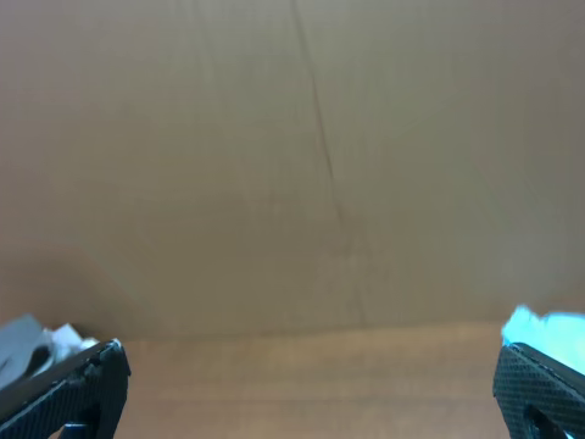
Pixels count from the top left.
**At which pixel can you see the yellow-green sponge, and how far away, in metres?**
Not visible

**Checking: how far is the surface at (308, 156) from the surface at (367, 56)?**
Approximately 0.156 meters

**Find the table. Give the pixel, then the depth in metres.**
(315, 390), 0.550 meters

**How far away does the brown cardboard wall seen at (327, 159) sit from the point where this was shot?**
Approximately 0.569 meters

